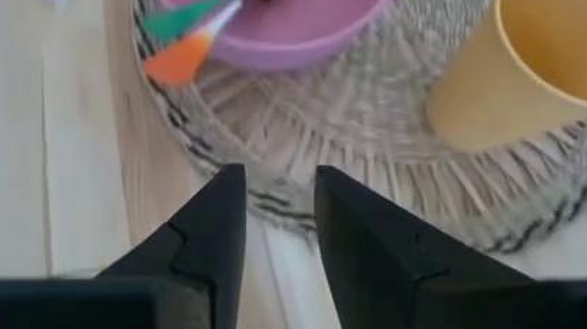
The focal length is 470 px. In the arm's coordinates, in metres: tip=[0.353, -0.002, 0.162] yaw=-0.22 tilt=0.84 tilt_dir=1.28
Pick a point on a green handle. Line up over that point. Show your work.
Green handle: at (168, 25)
Spot straight below the gripper: (234, 273)
Offset right in the picture ≈ -0.040 m
Offset up in the picture ≈ 0.110 m
Picture right, in the arm's axes = (cos(yaw), sin(yaw)) = (cos(-0.22), sin(-0.22)) = (0.976, -0.218)
Picture up, in the arm's axes = (-sin(yaw), cos(yaw)) = (0.218, 0.976)
Move = offset right × picture right + offset up × picture up = -0.040 × (0.976, -0.218) + 0.110 × (0.218, 0.976) = (-0.015, 0.116) m
New position = tip + move = (0.353, -0.002) + (-0.015, 0.116) = (0.338, 0.114) m
Distance to move = √((-0.015)² + 0.116²) = 0.117 m
Lined up before the move (within 0.02 m)? 0.117 ≥ 0.02, so no
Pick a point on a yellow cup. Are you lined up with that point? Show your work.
Yellow cup: at (559, 63)
Spot straight below the gripper: (234, 273)
Offset right in the picture ≈ 0.178 m
Offset up in the picture ≈ 0.104 m
Picture right, in the arm's axes = (cos(yaw), sin(yaw)) = (cos(-0.22), sin(-0.22)) = (0.976, -0.218)
Picture up, in the arm's axes = (-sin(yaw), cos(yaw)) = (0.218, 0.976)
Move = offset right × picture right + offset up × picture up = 0.178 × (0.976, -0.218) + 0.104 × (0.218, 0.976) = (0.196, 0.063) m
New position = tip + move = (0.353, -0.002) + (0.196, 0.063) = (0.549, 0.061) m
Distance to move = √(0.196² + 0.063²) = 0.206 m
Lined up (within 0.02 m)? 0.206 ≥ 0.02, so no
